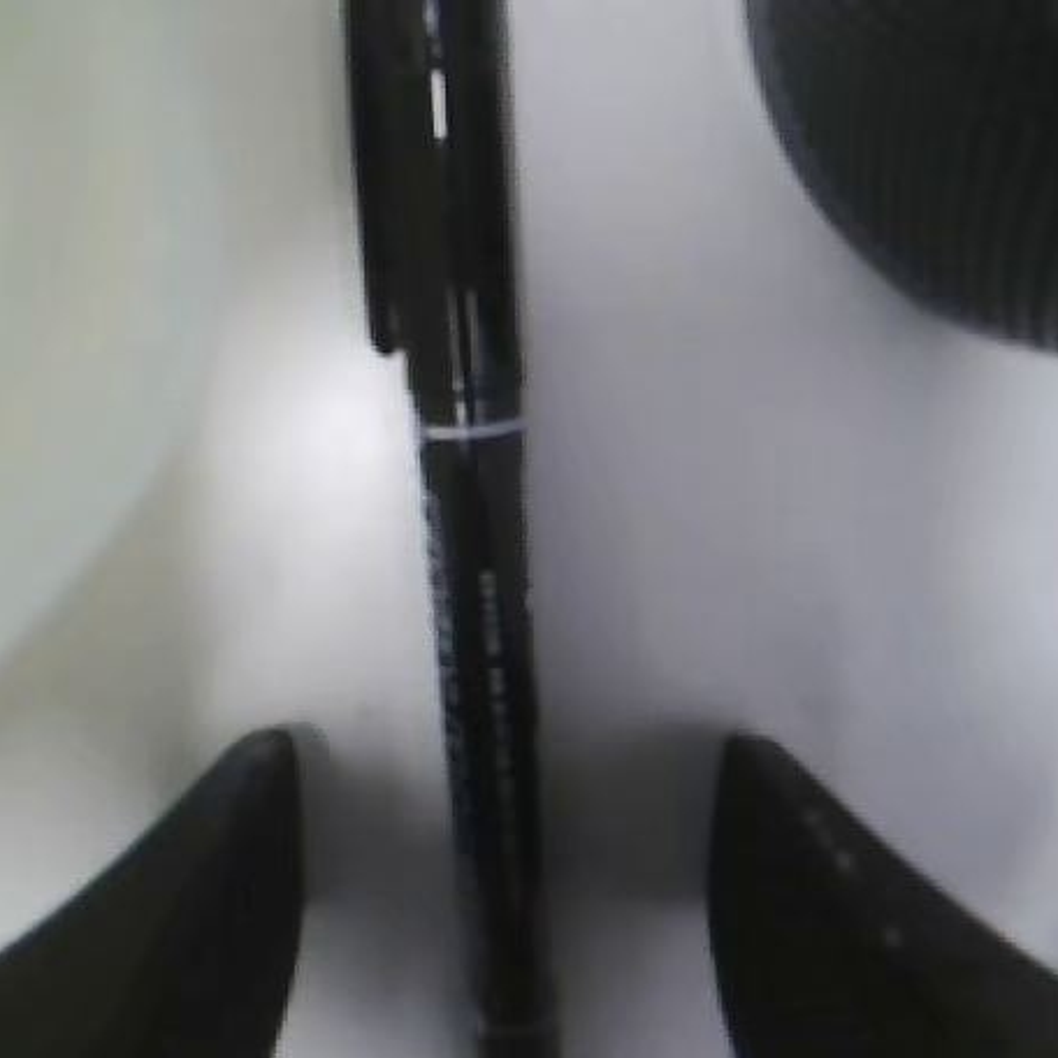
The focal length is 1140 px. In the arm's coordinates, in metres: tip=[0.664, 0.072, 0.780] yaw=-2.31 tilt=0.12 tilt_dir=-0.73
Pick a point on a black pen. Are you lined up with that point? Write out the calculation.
Black pen: pixel (472, 581)
Where the gripper would land: (504, 849)
Offset right in the image ~ -0.004 m
Offset up in the image ~ 0.029 m
Image right, in the arm's axes = (cos(yaw), sin(yaw)) = (cos(-2.31), sin(-2.31)) = (-0.674, -0.739)
Image up, in the arm's axes = (-sin(yaw), cos(yaw)) = (0.739, -0.674)
Move = offset right * image right + offset up * image up = -0.004 * (-0.674, -0.739) + 0.029 * (0.739, -0.674) = (0.024, -0.017) m
Goal = tip + move = (0.664, 0.072) + (0.024, -0.017) = (0.688, 0.055) m
Length of the move = sqrt(0.024**2 + (-0.017)**2) = 0.029 m
Lined up (within 0.02 m)? 0.029 >= 0.02, so no
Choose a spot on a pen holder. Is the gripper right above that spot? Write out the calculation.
Pen holder: pixel (1012, 165)
Where the gripper would land: (504, 849)
Offset right in the image ~ 0.033 m
Offset up in the image ~ 0.068 m
Image right, in the arm's axes = (cos(yaw), sin(yaw)) = (cos(-2.31), sin(-2.31)) = (-0.674, -0.739)
Image up, in the arm's axes = (-sin(yaw), cos(yaw)) = (0.739, -0.674)
Move = offset right * image right + offset up * image up = 0.033 * (-0.674, -0.739) + 0.068 * (0.739, -0.674) = (0.028, -0.070) m
Goal = tip + move = (0.664, 0.072) + (0.028, -0.070) = (0.692, 0.002) m
Length of the move = sqrt(0.028**2 + (-0.070)**2) = 0.075 m
Lined up (within 0.02 m)? 0.075 >= 0.02, so no
